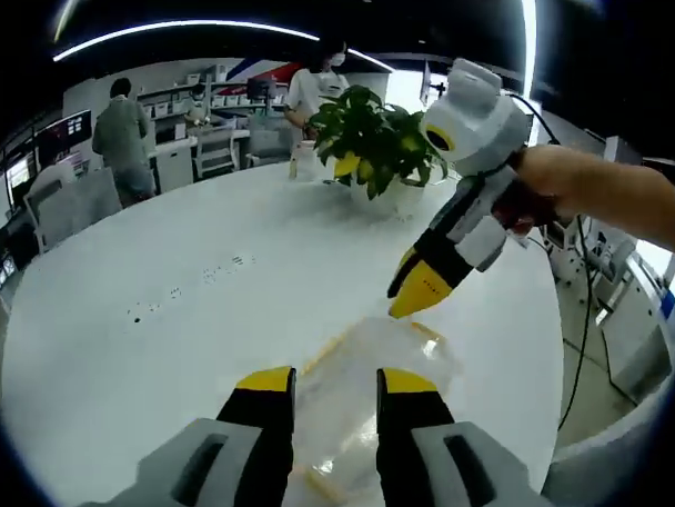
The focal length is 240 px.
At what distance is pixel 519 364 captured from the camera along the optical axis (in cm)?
24.8

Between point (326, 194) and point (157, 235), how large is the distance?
0.510 m

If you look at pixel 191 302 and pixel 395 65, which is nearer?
pixel 191 302

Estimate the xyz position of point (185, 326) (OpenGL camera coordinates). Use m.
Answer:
(-0.210, -0.099, -0.265)

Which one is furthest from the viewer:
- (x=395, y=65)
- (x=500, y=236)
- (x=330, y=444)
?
(x=395, y=65)

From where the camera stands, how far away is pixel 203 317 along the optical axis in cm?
28.4

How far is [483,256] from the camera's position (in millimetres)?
126

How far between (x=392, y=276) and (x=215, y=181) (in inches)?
29.41

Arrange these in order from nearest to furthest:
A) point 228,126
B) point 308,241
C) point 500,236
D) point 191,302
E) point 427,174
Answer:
point 500,236, point 191,302, point 308,241, point 427,174, point 228,126

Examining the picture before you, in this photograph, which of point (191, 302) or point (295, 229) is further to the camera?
point (295, 229)

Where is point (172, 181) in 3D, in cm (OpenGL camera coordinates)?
(-188.0, 83.3, -211.3)

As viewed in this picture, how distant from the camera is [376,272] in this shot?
1.345ft

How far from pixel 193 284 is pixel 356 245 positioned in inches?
12.64

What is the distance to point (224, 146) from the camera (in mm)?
2435

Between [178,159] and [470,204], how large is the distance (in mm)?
2885

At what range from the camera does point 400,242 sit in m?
0.510

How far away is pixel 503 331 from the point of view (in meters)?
0.305

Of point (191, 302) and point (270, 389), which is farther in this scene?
point (191, 302)

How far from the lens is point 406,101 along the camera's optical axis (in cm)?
514.2

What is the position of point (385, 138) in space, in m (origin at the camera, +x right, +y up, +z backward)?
(0.104, 0.249, -0.459)

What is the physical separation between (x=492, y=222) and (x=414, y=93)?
658.3 centimetres

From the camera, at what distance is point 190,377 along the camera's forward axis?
8.11 inches

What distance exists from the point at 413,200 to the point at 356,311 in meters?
0.329
